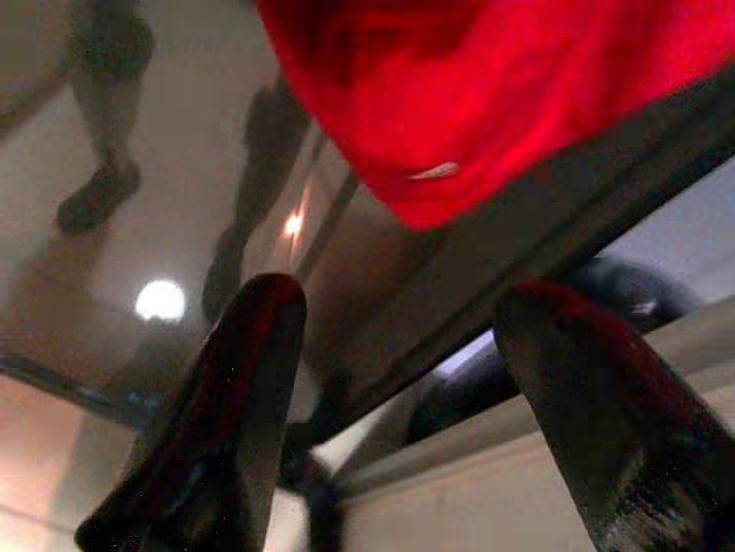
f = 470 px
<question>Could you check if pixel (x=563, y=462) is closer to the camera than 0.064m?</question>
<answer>no</answer>
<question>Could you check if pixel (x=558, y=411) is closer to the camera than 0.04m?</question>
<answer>no</answer>
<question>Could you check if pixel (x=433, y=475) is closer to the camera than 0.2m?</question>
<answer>no</answer>
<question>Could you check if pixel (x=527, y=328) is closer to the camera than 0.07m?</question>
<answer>no</answer>
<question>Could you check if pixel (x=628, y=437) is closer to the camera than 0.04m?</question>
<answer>no</answer>
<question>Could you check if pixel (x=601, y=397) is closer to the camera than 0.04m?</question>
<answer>no</answer>
